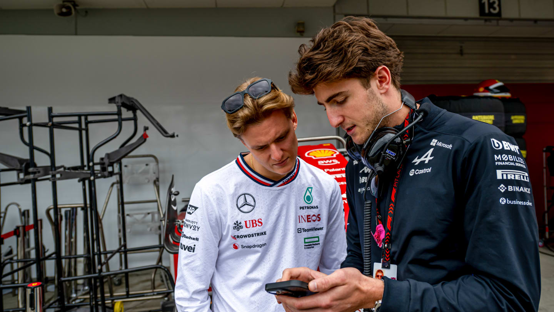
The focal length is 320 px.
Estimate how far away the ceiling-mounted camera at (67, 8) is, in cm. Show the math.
Endpoints: (53, 8), (76, 8)
Real size ~ 31.9 cm
Size in pixels = 76 - 53 = 23 px
Distance from the camera = focal length * real size / size in pixels = 320 * 31.9 / 23 = 443.8 cm
